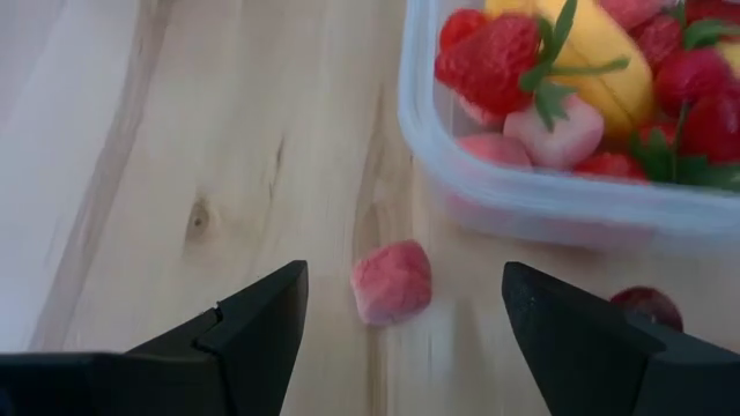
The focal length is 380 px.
<question>How wide does the hand have to open to take the small pink toy berry?</question>
<answer>0.027 metres.</answer>
<question>depth from camera for the wooden counter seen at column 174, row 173</question>
<answer>0.154 metres.</answer>
